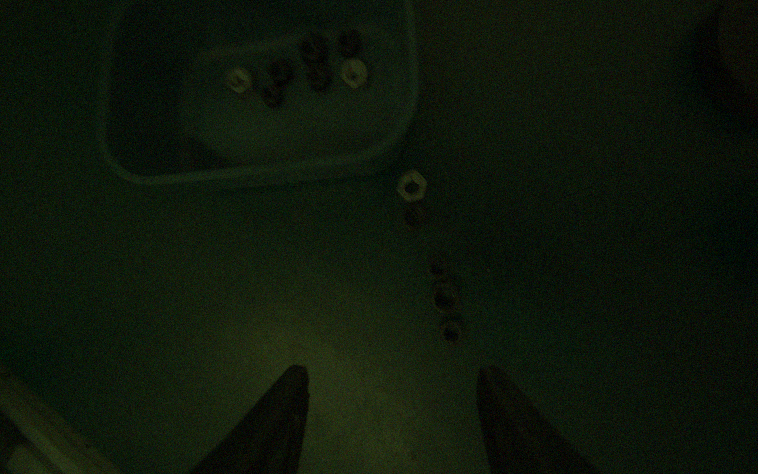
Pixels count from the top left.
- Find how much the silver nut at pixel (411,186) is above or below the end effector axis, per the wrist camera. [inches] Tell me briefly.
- Just 0.6 inches up.
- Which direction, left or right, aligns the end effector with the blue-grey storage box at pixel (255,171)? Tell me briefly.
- Looks like left.
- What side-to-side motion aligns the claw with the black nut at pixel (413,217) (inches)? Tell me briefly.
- Approximately 1.0 inches right.
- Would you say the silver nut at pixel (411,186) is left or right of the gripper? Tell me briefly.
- I'd say right.
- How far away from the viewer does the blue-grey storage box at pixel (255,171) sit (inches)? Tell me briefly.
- I'd estimate 7.5 inches.
